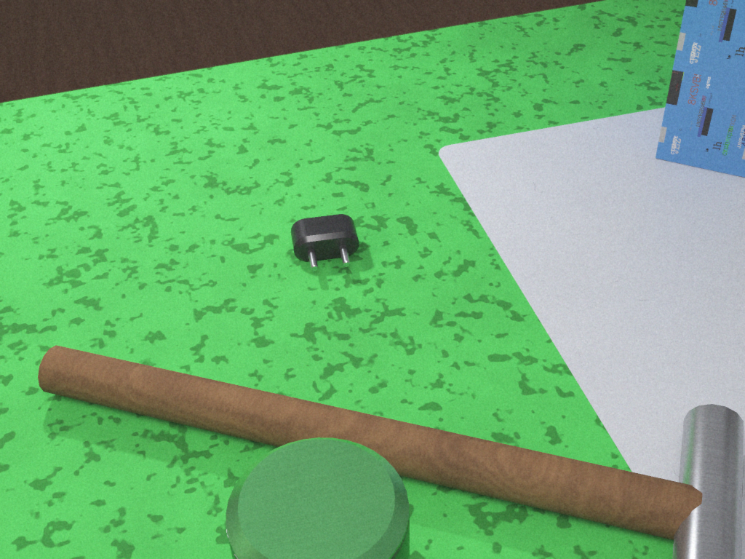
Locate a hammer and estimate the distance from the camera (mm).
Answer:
(446, 456), 415 mm

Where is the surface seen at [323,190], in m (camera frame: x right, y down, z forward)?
(-0.033, -0.060, 0.620)

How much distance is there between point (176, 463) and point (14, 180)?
29.2cm

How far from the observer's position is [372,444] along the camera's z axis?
1.389 ft

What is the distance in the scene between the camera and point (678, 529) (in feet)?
1.277

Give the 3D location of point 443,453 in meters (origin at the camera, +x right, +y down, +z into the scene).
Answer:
(0.032, 0.078, 0.416)

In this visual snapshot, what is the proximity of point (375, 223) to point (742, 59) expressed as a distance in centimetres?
24.6

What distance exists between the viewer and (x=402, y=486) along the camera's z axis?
0.272m

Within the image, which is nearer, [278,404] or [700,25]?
[278,404]

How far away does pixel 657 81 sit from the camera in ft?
2.357

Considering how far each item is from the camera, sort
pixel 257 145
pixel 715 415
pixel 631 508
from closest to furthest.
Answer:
pixel 631 508 → pixel 715 415 → pixel 257 145

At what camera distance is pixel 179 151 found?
0.662m

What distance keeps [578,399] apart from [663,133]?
9.33 inches

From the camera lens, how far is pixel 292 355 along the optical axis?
501 millimetres

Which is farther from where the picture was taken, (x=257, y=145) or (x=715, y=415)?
(x=257, y=145)

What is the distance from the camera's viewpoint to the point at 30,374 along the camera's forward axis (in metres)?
0.496

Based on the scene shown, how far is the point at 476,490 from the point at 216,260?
0.763 ft

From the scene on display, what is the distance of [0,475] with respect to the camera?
445 mm
